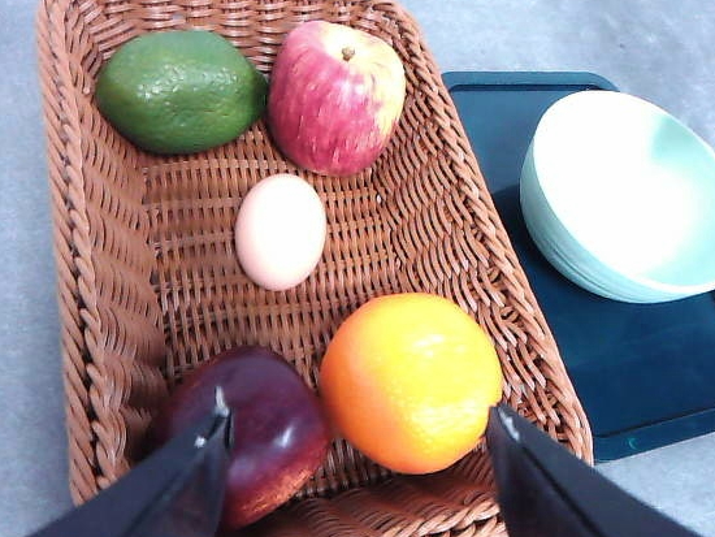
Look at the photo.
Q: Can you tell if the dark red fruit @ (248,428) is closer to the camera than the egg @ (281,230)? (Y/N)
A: Y
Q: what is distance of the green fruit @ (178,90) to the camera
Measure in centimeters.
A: I'd estimate 28.2 cm.
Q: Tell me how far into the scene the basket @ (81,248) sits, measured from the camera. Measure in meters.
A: Maybe 0.228 m.
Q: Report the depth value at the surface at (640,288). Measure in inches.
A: 12.2 in or so.
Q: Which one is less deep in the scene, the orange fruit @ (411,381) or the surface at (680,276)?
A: Pretty sure it's the orange fruit @ (411,381).
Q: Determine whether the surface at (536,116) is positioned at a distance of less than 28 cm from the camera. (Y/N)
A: N
